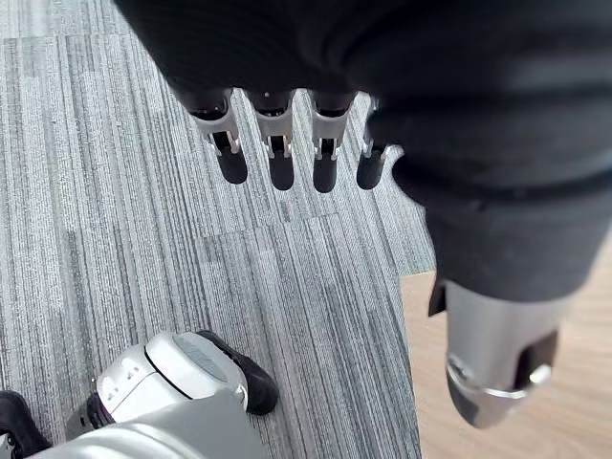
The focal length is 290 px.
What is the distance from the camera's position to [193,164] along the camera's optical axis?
59.6cm

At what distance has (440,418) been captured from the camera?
0.476 metres

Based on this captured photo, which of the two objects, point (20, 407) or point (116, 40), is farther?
point (116, 40)

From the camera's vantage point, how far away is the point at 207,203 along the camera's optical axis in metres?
0.583

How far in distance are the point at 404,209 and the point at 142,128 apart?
59.3 cm

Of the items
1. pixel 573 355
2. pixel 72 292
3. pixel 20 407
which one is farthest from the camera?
pixel 72 292

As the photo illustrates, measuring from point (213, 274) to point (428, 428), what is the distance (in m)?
0.471

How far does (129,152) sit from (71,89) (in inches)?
6.93

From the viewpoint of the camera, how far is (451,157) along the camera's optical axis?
49 mm

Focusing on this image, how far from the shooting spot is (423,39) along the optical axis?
40 mm

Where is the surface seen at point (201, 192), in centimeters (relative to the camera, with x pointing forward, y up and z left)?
(58.5, 8.9, 23.0)

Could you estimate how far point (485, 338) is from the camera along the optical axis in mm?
61

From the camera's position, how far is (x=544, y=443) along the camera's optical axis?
31.4 centimetres

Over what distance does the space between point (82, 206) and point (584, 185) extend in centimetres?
67.3

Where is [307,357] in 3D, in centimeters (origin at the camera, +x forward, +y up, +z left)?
(56.1, -23.3, 1.5)

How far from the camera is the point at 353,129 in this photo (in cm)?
71.7

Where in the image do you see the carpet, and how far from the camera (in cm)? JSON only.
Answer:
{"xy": [144, 191], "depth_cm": 56.0}

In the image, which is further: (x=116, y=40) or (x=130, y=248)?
(x=116, y=40)
